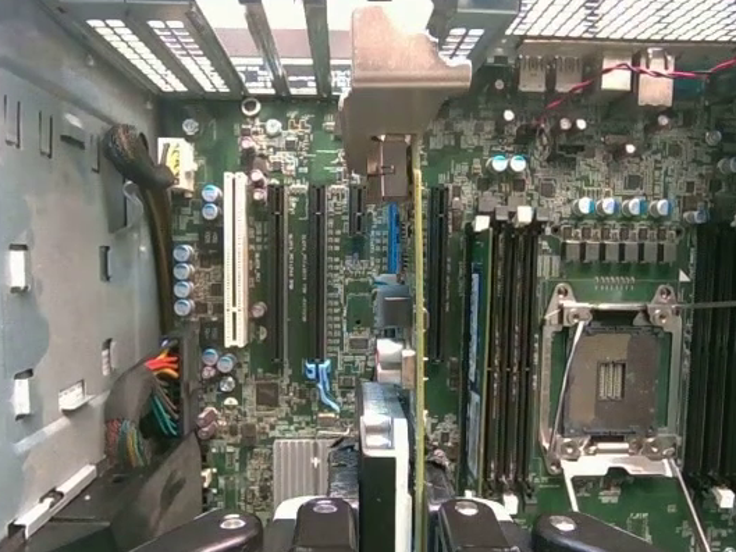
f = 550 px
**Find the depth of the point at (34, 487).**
Depth: 16.5 cm.

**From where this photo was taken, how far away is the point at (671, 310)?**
Somewhere near 28.7 cm.

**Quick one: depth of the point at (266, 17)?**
I'd estimate 18.4 cm.

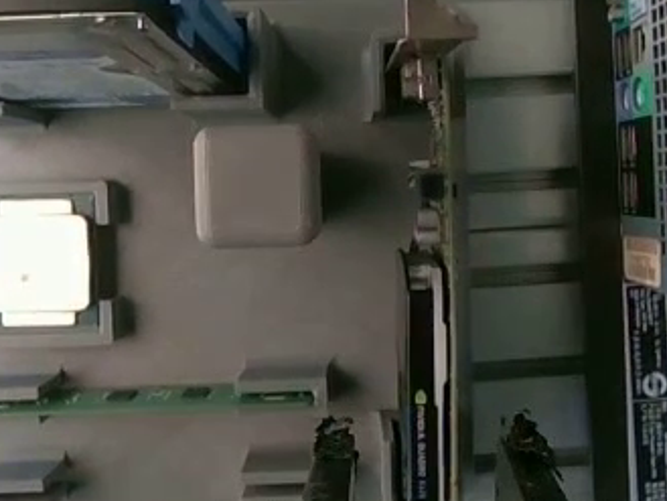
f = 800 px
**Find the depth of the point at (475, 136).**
Depth: 32.8 cm.

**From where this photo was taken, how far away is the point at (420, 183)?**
Somewhere near 26.0 cm.

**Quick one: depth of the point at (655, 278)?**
I'd estimate 27.9 cm.

